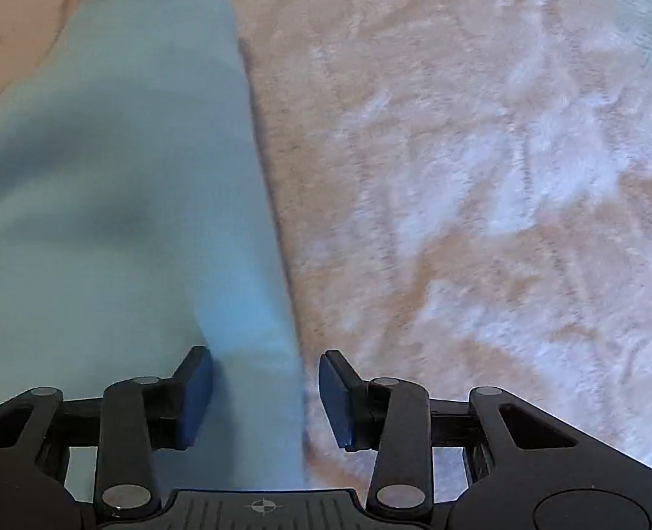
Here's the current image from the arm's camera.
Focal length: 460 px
true distance the spot at pixel <428, 438> to the spot at pixel <549, 497>:
3 cm
the spot at pixel <428, 438> z-depth:
8 cm
distance to the spot at pixel <568, 46> minus distance to the spot at pixel <56, 437>:
13 cm
nearer the camera, the spot at pixel <377, 299> or the spot at pixel <549, 497>:
the spot at pixel <549, 497>
straight-line distance the spot at pixel <56, 437> to the spot at pixel <205, 29>:
16 cm
